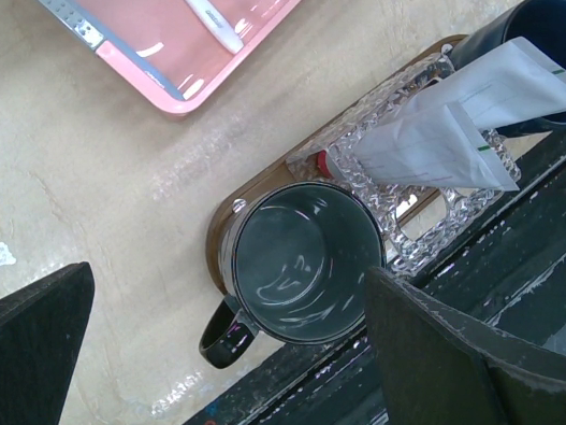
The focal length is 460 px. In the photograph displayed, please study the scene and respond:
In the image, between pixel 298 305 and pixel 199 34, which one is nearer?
pixel 298 305

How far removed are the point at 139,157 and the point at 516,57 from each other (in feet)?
0.831

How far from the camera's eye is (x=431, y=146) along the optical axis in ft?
0.733

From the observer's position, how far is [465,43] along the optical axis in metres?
0.349

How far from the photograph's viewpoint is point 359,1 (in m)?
0.397

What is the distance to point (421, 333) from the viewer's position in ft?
0.333

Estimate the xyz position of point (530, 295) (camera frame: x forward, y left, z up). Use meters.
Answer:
(0.431, -0.220, -0.074)

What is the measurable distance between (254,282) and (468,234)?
0.211 meters

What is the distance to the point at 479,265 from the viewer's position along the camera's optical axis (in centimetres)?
42.2

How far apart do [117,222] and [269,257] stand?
11.6 centimetres

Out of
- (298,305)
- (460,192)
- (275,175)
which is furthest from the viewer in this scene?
(275,175)

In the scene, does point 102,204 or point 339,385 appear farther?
point 339,385

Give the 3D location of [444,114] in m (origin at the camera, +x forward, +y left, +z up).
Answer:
(0.202, -0.069, 0.042)

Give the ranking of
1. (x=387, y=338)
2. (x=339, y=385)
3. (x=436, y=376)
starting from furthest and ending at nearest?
(x=339, y=385) > (x=387, y=338) > (x=436, y=376)

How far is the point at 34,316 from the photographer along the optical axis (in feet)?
0.340

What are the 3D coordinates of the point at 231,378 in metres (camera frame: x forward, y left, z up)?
(0.362, 0.041, -0.128)

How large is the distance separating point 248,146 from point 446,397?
29.7cm

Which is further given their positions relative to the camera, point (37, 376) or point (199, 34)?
point (199, 34)

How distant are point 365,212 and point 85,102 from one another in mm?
220

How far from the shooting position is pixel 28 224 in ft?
1.053

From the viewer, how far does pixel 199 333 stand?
0.355 meters

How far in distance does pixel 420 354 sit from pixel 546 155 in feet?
1.371

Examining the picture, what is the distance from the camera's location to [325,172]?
29.8 centimetres
